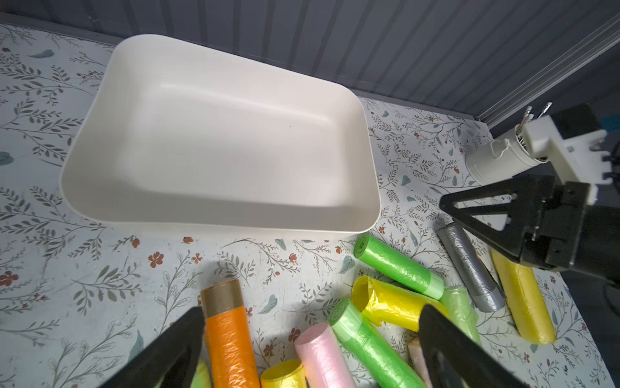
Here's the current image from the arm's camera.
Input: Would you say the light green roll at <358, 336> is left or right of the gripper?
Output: right
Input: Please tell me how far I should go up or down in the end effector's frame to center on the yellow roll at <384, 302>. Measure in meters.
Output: 0.164 down
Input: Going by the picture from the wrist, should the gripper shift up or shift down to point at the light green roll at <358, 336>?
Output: down
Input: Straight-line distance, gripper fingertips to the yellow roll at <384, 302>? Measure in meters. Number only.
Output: 0.235
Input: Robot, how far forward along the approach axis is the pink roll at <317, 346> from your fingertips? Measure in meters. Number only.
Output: 0.083
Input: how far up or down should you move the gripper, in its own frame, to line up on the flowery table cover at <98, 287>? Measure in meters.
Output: 0.106 down
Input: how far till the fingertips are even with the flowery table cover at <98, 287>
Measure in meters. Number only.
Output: 0.108
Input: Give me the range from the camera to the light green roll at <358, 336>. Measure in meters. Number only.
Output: 0.271
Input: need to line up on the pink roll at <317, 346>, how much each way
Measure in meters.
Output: 0.009 right, then 0.166 down
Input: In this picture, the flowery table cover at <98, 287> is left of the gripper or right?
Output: left
